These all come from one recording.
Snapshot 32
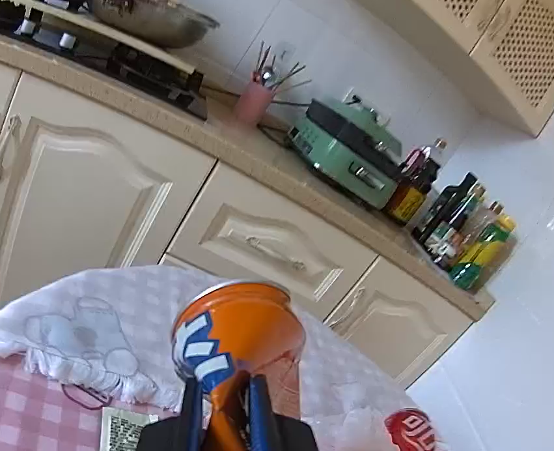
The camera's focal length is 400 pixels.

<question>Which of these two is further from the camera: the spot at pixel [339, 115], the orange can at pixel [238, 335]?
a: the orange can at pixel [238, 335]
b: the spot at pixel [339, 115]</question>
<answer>b</answer>
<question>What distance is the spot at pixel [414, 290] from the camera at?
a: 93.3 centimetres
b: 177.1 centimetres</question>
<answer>a</answer>
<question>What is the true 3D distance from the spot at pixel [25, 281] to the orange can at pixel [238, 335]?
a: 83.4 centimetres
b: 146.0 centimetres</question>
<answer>a</answer>
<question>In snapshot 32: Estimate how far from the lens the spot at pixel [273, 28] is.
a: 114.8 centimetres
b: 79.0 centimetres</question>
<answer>a</answer>
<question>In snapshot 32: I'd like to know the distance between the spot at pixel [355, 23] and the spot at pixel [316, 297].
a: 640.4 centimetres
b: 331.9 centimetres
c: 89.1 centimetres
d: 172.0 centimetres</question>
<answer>c</answer>
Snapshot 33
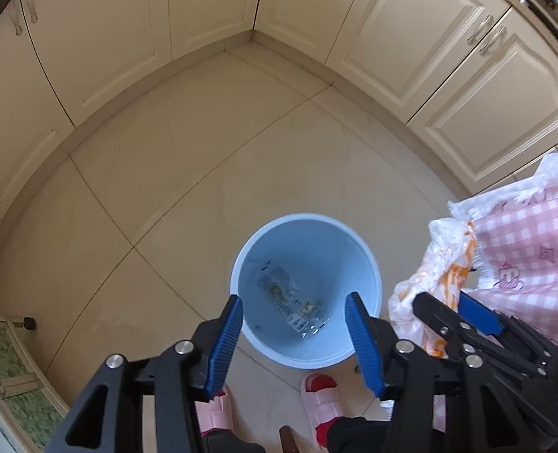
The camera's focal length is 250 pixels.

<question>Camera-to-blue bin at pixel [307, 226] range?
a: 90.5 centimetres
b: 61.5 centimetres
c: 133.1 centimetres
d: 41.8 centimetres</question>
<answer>d</answer>
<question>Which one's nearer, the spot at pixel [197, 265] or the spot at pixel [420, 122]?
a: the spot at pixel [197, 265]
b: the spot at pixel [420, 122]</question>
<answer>a</answer>
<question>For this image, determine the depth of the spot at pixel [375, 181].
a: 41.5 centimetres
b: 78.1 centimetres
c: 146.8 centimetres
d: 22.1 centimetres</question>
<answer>b</answer>
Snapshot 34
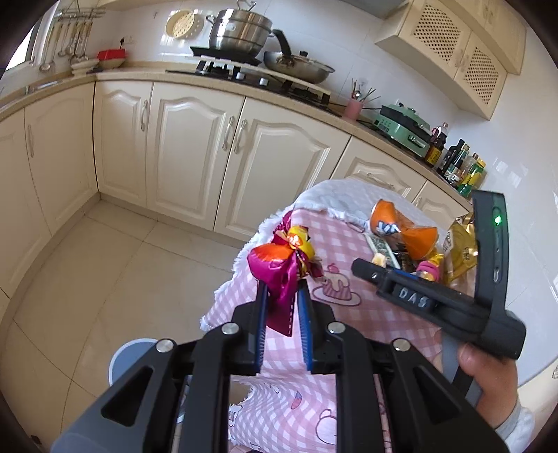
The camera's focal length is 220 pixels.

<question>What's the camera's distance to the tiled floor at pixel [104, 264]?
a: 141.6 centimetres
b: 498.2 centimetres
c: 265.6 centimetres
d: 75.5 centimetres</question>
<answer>d</answer>
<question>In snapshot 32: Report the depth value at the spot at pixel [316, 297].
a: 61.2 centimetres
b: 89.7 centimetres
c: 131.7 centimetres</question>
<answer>b</answer>
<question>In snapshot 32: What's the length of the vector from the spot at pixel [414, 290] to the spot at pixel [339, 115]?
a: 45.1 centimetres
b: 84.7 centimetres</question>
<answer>a</answer>
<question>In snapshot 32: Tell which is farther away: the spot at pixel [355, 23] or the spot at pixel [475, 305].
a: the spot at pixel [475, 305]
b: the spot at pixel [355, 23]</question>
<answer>b</answer>
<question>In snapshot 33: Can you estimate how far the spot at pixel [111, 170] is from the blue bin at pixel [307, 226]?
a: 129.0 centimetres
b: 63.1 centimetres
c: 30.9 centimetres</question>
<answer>b</answer>
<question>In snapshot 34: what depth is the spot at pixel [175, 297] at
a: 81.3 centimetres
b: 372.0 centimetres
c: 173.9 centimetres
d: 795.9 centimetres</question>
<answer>a</answer>
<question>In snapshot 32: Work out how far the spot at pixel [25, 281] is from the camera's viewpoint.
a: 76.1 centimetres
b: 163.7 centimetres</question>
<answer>a</answer>
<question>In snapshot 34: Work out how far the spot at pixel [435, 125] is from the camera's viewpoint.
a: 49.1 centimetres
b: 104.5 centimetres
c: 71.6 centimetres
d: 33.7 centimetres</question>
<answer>b</answer>
